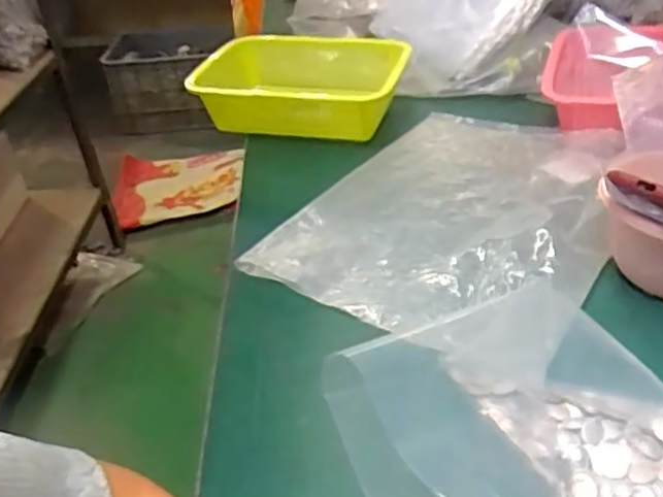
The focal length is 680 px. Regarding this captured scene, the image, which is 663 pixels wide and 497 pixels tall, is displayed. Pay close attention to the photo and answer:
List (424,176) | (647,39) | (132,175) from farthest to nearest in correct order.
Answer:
(132,175)
(647,39)
(424,176)

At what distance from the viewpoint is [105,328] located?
6.104ft

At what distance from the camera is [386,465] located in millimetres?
329

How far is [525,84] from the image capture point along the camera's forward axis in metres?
0.944

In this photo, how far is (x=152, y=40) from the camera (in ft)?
9.111

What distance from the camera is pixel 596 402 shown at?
480mm

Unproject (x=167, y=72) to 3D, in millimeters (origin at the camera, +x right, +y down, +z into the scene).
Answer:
(-667, -717, 2798)

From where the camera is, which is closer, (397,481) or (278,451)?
(397,481)

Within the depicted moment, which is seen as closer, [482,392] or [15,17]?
[482,392]

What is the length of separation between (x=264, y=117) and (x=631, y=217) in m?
0.491

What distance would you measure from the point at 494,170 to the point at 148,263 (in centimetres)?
141.5

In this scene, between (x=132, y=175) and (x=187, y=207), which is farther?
(x=132, y=175)

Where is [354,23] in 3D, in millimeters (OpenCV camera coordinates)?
(36, -357, 1072)

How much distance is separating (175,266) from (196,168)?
1.621 ft

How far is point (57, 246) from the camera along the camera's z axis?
1.793 m

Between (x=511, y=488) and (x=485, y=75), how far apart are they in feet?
2.154

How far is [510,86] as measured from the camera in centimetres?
94.8

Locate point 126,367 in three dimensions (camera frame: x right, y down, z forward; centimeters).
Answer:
(-50.8, 29.6, 171.0)

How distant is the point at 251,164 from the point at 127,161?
193.1 centimetres

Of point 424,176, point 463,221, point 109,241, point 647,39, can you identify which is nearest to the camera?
point 463,221

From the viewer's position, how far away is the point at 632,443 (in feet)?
1.463

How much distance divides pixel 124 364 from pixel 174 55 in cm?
149.1

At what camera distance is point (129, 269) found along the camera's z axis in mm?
1963
